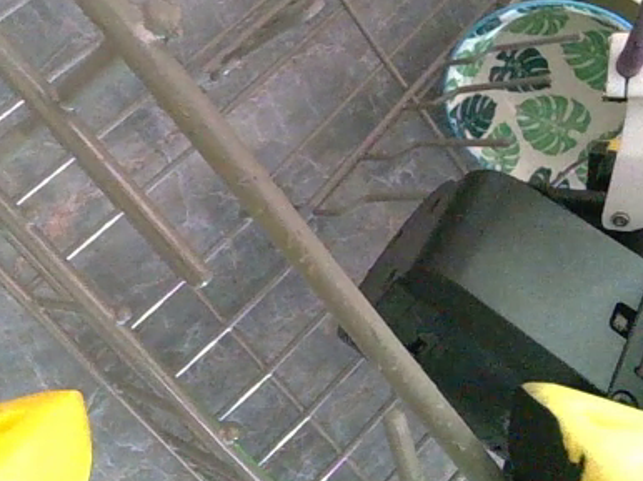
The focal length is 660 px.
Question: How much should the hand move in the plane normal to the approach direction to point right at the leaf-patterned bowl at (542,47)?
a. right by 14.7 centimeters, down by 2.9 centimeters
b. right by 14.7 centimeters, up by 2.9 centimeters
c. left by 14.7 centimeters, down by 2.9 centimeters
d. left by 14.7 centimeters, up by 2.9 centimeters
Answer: a. right by 14.7 centimeters, down by 2.9 centimeters

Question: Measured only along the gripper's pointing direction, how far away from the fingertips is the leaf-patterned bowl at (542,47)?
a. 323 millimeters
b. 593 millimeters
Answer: a. 323 millimeters

